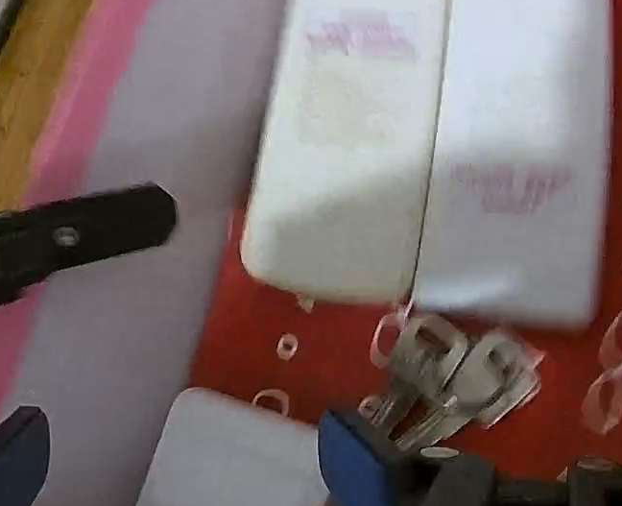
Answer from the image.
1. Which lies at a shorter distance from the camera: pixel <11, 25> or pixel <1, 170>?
pixel <1, 170>
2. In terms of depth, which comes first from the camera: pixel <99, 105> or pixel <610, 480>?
pixel <610, 480>
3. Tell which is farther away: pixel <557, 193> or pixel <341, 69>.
pixel <341, 69>
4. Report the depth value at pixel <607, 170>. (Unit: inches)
7.4
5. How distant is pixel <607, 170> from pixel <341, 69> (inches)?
3.5
